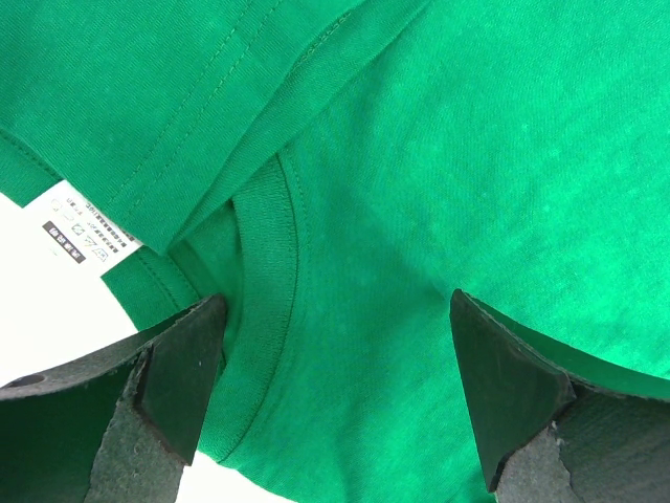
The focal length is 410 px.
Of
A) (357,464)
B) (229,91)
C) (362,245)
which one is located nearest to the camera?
(229,91)

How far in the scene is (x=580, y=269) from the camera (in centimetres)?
15.6

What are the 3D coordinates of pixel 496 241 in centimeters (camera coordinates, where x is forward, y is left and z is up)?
(15.1, -5.7, 0.4)

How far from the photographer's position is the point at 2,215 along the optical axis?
0.138 m

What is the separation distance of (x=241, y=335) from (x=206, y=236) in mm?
38

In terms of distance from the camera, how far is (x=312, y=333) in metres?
0.153

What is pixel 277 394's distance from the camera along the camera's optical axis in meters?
0.156

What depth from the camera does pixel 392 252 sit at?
0.487 ft

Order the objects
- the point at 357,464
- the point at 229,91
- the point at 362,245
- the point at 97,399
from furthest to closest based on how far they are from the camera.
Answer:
the point at 357,464 > the point at 362,245 > the point at 229,91 > the point at 97,399

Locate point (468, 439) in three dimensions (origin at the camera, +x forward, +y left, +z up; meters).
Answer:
(0.174, -0.055, -0.080)

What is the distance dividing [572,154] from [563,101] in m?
0.019

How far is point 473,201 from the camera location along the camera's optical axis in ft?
0.478

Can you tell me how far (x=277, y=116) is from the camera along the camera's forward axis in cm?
13.0

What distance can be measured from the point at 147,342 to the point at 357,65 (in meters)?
0.100

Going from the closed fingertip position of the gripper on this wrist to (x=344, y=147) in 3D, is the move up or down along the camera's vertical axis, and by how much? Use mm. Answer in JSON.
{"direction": "up", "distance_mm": 54}

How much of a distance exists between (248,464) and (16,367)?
0.096 m

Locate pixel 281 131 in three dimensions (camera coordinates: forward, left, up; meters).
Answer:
(0.131, 0.019, 0.039)

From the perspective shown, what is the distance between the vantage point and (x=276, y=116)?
13.0cm

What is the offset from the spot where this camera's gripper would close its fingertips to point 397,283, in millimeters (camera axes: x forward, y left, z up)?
(3, -23, 7)

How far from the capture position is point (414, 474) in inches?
6.96

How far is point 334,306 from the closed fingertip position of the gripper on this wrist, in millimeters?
3

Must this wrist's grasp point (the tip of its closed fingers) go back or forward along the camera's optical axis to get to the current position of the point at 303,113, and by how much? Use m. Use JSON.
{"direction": "back", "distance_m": 0.019}

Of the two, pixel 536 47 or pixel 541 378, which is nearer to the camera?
pixel 541 378

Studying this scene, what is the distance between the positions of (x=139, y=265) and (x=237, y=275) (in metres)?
0.034

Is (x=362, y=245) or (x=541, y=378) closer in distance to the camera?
(x=541, y=378)

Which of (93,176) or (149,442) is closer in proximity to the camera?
(149,442)

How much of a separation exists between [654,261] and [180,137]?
0.179 m
